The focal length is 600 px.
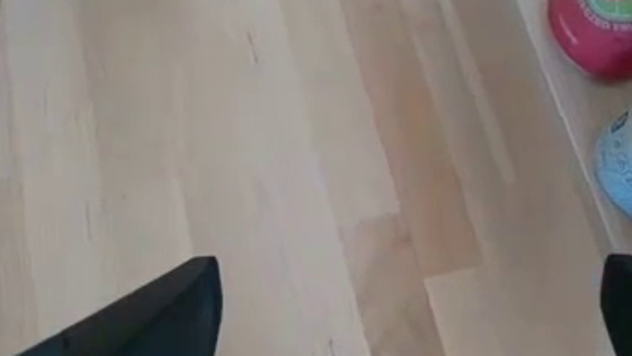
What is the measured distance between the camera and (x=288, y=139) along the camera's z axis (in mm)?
418

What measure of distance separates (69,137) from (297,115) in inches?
5.89

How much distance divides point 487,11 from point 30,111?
1.141 feet

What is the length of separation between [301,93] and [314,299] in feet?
0.482

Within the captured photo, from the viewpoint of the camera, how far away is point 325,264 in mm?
391

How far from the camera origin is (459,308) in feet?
1.291

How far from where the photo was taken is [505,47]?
1.553 feet

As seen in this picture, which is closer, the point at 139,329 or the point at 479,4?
the point at 139,329

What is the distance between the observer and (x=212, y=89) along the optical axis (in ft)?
1.388

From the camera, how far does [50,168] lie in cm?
38.7

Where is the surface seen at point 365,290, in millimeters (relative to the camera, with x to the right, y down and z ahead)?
(33, 73, 388)

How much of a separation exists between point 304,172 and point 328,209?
30 millimetres

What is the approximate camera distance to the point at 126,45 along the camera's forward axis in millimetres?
425

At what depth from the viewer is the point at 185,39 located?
0.433 metres

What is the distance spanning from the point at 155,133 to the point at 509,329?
0.885 feet

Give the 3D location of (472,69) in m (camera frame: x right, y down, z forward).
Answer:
(0.123, -0.085, 0.461)

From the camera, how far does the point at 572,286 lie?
411 millimetres

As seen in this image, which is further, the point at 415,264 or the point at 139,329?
the point at 415,264

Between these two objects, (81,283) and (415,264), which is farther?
(415,264)

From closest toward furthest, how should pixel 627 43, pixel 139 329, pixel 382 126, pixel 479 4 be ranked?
pixel 139 329 < pixel 627 43 < pixel 382 126 < pixel 479 4

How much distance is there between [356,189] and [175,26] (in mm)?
174

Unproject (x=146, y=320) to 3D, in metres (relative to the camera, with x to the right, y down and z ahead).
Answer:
(-0.022, 0.018, 0.078)

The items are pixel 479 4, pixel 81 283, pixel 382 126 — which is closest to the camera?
pixel 81 283
